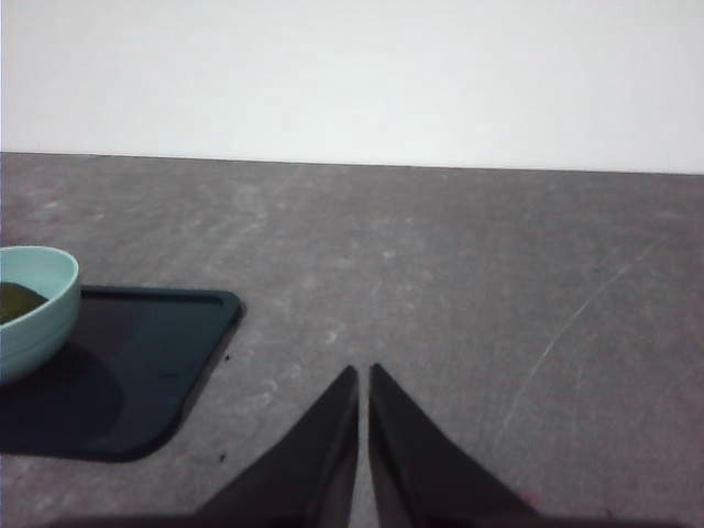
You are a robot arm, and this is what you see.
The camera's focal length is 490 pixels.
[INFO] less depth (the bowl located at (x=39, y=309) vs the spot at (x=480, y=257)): the bowl located at (x=39, y=309)
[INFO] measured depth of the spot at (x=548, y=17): 60.1 centimeters
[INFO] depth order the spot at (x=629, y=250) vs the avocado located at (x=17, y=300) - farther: the spot at (x=629, y=250)
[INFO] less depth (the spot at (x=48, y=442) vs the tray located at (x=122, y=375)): the spot at (x=48, y=442)
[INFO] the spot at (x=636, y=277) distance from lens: 42.8 centimeters
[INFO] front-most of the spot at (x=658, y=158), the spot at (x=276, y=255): the spot at (x=276, y=255)
